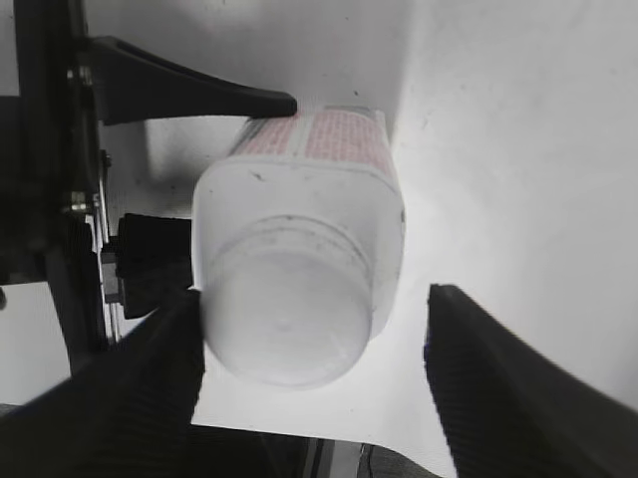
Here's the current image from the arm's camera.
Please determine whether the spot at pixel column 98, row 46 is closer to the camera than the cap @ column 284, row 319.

No.

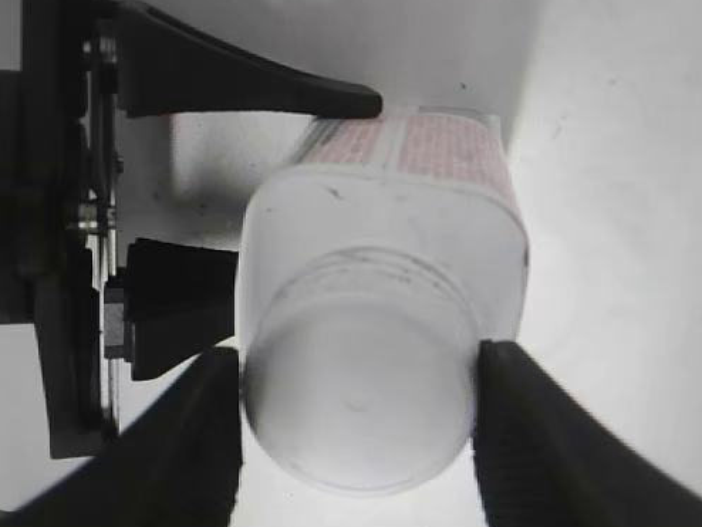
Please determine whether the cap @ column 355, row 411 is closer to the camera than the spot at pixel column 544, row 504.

No.

